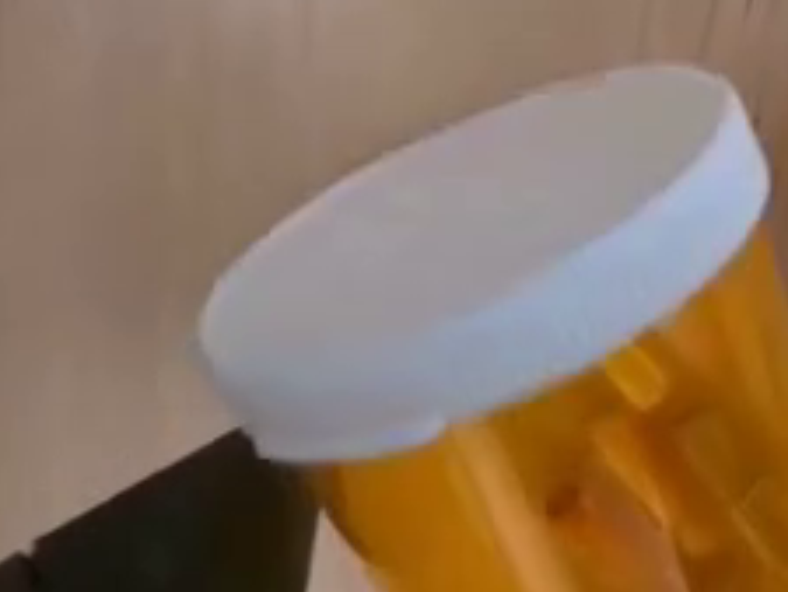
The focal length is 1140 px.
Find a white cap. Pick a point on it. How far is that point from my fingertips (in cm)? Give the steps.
Where the fingertips would meet: at (650, 451), depth ≈ 10.9 cm
White cap: at (523, 236), depth ≈ 8.4 cm
Ahead = object depth − fingertip depth = 8.4 − 10.9 = -2.5 cm
Right of the fingertips ≈ -1.2 cm
Down from the fingertips ≈ -2.0 cm
Distance = √(ahead² + right² + down²) = √((-2.5)² + (-1.2)² + (-2.0)²) = 3.4 cm
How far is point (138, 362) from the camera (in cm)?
11.9
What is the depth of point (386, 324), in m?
0.080
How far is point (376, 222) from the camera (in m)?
0.098
